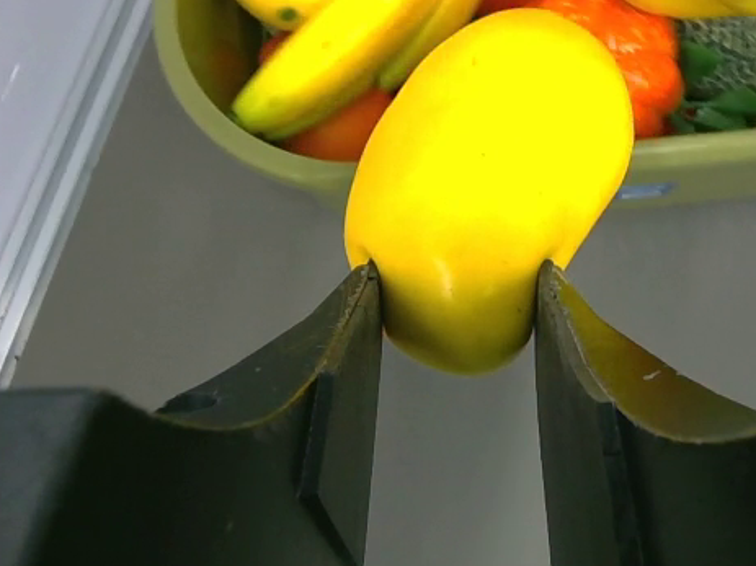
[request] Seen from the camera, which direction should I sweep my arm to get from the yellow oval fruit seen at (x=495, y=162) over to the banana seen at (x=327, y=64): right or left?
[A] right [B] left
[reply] B
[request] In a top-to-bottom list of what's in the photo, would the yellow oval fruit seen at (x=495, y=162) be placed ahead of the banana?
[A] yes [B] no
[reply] B
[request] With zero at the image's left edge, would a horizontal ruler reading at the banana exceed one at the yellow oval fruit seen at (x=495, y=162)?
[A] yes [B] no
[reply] B
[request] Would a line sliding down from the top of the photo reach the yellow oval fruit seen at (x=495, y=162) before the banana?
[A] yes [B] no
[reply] B
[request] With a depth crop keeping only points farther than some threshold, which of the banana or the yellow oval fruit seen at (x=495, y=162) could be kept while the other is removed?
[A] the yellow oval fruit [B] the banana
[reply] B
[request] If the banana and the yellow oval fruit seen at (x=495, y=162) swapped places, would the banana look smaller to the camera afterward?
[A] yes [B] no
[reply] B
